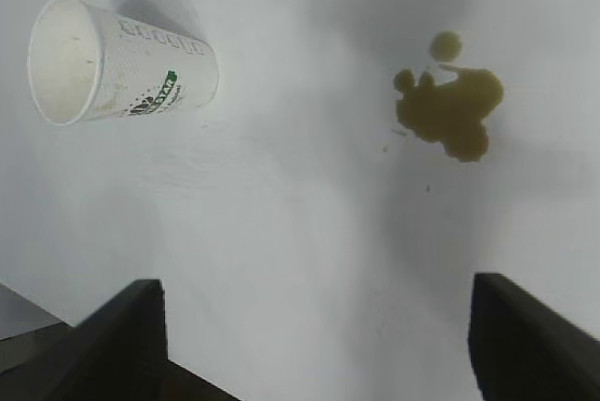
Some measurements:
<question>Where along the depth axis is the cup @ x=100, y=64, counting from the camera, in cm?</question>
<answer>approximately 30.7 cm</answer>
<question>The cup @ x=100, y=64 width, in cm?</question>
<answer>approximately 6.4 cm</answer>
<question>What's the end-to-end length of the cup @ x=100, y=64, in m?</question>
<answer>approximately 0.122 m</answer>
